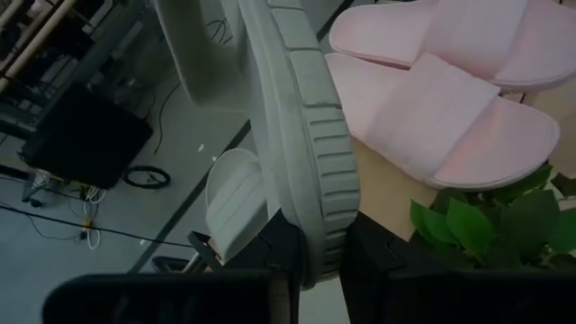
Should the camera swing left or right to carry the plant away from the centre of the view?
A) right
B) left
B) left
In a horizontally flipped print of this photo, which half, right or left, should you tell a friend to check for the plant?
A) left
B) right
A) left
